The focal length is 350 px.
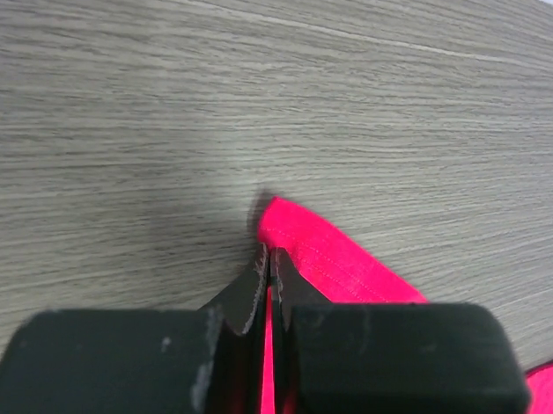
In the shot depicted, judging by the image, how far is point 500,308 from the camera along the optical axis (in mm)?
243

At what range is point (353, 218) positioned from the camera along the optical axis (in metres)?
0.175

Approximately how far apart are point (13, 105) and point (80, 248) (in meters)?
0.051

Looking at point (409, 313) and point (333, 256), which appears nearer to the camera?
point (409, 313)

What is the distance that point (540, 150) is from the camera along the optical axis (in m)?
0.237

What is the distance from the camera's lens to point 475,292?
0.227m

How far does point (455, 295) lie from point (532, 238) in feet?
0.278

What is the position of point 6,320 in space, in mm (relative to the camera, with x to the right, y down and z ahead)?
(-92, 39, 117)

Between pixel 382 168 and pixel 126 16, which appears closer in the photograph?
pixel 126 16

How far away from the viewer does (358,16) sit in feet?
0.524

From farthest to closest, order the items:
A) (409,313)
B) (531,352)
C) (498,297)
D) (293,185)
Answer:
(531,352)
(498,297)
(293,185)
(409,313)

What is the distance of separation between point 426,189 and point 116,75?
163 mm

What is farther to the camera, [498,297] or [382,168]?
[498,297]

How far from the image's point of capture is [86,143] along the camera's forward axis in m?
0.120

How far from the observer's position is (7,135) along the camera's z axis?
0.363 ft

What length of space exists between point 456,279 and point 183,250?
0.173m

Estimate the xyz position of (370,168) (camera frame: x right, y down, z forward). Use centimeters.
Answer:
(4.8, -2.0, 17.5)

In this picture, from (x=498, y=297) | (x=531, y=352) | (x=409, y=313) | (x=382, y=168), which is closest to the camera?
(x=409, y=313)

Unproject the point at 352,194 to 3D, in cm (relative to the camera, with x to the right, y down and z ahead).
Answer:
(3.8, -0.6, 17.3)

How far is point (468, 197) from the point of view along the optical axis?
211mm

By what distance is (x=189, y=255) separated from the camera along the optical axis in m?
0.142

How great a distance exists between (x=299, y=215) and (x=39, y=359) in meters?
0.130

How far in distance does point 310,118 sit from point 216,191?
0.054 meters
